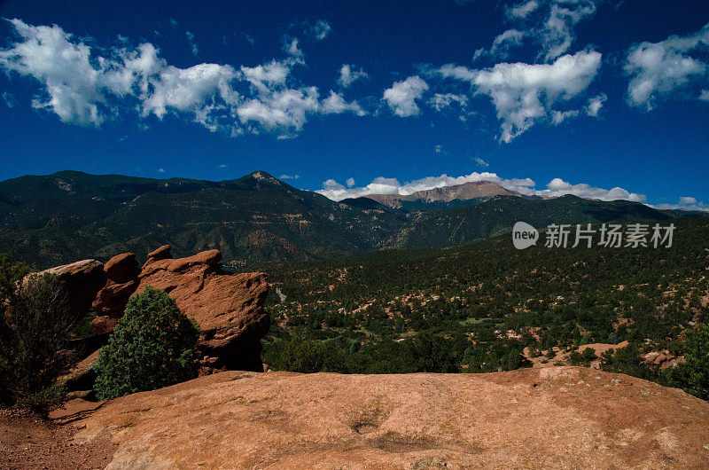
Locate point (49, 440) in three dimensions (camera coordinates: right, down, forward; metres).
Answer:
(-13.04, 8.76, 13.33)

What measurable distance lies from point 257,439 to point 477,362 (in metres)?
54.9

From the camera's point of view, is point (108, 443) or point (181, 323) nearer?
point (108, 443)

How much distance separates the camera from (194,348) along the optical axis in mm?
27172

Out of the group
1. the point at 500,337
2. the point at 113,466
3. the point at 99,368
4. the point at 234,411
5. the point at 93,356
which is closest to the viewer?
the point at 113,466

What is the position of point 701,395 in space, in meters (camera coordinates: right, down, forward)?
(28.74, 13.25, 25.84)

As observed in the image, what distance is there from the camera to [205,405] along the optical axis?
1658 cm

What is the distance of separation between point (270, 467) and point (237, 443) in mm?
2794

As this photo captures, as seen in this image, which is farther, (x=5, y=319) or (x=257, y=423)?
(x=5, y=319)

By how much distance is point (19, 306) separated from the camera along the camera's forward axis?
16.9 m

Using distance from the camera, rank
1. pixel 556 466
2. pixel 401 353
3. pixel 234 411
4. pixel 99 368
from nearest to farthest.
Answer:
pixel 556 466 → pixel 234 411 → pixel 99 368 → pixel 401 353

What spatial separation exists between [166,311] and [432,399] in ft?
67.3

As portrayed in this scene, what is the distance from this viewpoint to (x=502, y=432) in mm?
11828

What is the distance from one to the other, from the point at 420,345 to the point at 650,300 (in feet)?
228

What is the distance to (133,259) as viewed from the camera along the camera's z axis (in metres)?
37.2

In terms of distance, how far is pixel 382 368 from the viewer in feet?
149

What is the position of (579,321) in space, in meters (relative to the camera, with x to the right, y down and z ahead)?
(55.44, 21.32, 77.00)

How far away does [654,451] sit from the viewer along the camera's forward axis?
930 centimetres

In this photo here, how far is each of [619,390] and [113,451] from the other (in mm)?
21319

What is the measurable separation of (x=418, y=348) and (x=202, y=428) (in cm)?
3828

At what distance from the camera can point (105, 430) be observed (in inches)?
576

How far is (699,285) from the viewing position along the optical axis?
7506cm

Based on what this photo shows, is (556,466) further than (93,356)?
No
